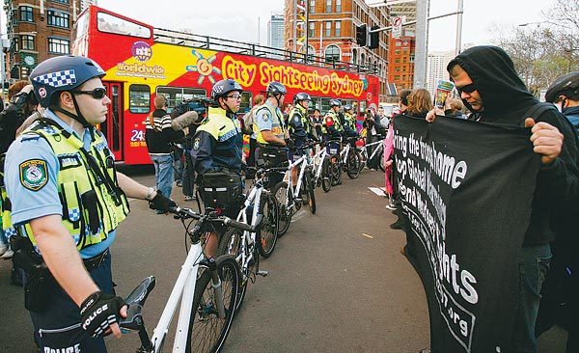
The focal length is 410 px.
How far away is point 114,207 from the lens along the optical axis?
2.17 m

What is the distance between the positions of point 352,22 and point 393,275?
7072 cm

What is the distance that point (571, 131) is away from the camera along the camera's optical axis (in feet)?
6.91

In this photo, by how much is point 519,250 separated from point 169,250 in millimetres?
4538

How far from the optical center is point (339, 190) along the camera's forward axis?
9961 mm

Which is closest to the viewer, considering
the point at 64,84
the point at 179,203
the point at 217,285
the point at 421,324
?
the point at 64,84

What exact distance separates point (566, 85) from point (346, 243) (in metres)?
3.44

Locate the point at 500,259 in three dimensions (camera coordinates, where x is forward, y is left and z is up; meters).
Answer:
(1.94, -1.00, -0.39)

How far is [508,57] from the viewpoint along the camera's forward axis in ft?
7.59

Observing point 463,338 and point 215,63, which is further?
point 215,63

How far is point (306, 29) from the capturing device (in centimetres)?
2797

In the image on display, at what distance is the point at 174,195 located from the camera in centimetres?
902

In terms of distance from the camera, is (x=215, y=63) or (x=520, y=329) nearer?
(x=520, y=329)

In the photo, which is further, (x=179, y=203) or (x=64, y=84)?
(x=179, y=203)

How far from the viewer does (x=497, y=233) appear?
196 centimetres

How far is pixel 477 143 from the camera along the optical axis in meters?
2.24

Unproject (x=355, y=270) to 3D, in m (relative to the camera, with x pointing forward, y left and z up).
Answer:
(4.94, -0.79, -1.13)

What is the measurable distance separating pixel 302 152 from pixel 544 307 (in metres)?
5.93

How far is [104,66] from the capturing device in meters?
10.2

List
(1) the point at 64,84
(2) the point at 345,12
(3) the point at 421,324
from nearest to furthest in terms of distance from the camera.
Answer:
1. (1) the point at 64,84
2. (3) the point at 421,324
3. (2) the point at 345,12

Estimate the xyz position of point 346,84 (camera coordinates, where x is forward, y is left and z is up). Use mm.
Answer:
(18328, -2559, 4107)

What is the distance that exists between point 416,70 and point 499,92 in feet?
40.1

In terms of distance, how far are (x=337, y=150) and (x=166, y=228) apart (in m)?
5.70
